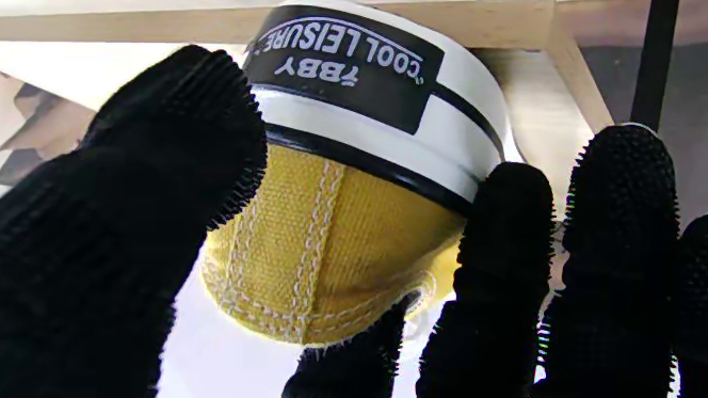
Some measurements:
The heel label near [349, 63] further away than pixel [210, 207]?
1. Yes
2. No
1.
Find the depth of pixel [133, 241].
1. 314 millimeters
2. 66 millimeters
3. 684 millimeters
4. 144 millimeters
2.
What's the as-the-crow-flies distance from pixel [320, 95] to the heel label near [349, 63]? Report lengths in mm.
8 millimeters
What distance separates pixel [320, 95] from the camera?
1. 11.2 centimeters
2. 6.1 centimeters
1.
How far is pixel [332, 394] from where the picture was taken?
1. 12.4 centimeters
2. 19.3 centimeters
1.
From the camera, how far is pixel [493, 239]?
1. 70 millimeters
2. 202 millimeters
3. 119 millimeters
3.
